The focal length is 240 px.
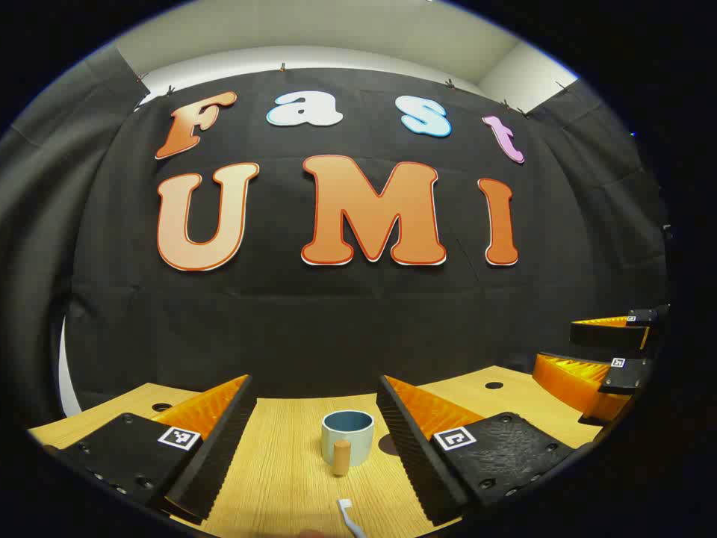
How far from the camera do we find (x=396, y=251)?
0.610 m

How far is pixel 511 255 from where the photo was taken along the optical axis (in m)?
0.660

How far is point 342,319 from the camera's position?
1.844ft

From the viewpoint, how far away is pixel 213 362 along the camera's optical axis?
0.482 meters

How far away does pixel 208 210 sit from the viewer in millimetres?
526

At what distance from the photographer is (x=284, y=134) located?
1.982 feet

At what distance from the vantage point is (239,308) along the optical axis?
0.513 m

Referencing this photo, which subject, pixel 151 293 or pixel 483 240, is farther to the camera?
pixel 483 240

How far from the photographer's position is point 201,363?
0.474 metres

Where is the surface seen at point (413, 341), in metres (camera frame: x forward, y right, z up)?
(0.596, 0.151, -0.211)

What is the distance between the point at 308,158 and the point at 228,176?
0.232 meters

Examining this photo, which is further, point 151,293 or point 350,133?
point 350,133

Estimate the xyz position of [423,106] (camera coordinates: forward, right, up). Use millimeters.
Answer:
(745, 315, 746)

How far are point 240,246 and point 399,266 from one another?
1.323 feet

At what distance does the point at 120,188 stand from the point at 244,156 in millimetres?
487

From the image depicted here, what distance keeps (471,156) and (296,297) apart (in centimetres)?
78.9
